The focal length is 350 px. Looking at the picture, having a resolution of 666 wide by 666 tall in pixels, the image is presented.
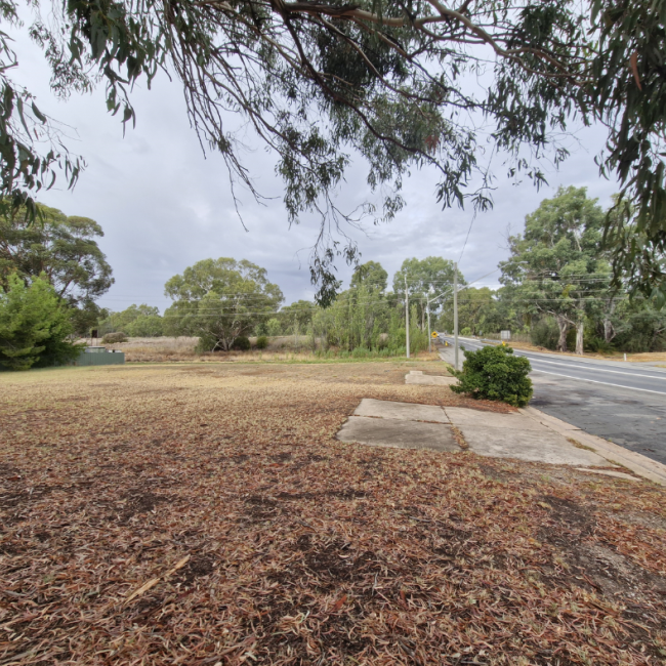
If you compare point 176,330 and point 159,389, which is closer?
point 159,389

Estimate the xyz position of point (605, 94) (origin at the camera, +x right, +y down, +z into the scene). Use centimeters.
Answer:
(160, -140, 204)

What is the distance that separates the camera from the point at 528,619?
136 cm

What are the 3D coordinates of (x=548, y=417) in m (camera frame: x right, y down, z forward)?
(3.74, 1.47, 6.04)

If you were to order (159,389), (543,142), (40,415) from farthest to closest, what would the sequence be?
(159,389)
(40,415)
(543,142)

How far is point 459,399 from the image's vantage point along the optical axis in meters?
7.15

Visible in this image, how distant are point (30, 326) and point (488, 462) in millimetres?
20254

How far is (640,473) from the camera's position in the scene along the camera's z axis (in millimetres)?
3295

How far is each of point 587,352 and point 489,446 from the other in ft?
110

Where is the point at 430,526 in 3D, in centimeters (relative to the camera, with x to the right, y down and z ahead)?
(58, 115, 206)

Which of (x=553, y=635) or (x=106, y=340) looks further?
(x=106, y=340)

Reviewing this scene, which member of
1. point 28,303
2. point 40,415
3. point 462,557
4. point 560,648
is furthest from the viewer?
point 28,303

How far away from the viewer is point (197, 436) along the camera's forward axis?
4.00 m

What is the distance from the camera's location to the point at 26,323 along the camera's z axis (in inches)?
631

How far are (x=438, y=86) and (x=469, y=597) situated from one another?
524cm

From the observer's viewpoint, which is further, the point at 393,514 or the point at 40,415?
the point at 40,415

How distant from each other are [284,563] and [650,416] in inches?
309

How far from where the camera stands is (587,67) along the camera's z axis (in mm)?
3189

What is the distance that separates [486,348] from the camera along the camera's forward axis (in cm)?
736

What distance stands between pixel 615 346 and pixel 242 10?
3697cm

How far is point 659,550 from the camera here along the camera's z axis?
6.17 ft

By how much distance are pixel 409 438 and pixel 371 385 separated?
17.1ft

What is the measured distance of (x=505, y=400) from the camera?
6.88m
